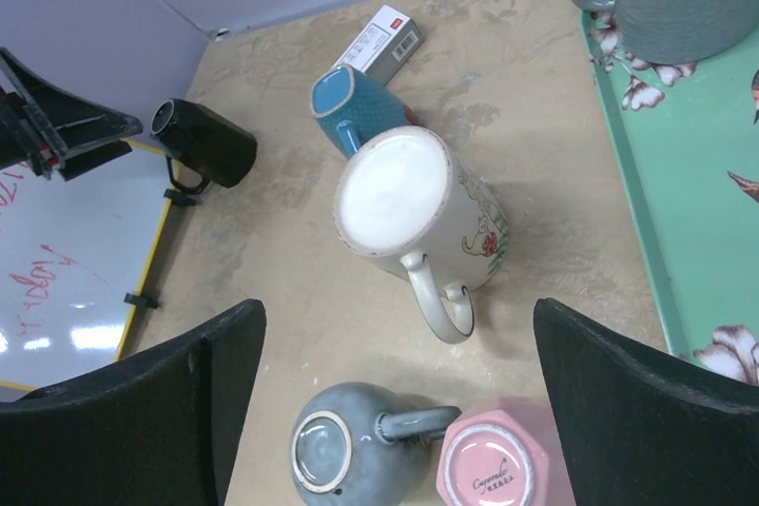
How far are the gripper fingertips from the green floral tray @ <725, 123> in inches?
Answer:
11.9 in
Work out how far the grey mug @ <676, 32> is from the camera's viewpoint. Measure in inches.
Answer:
12.6 in
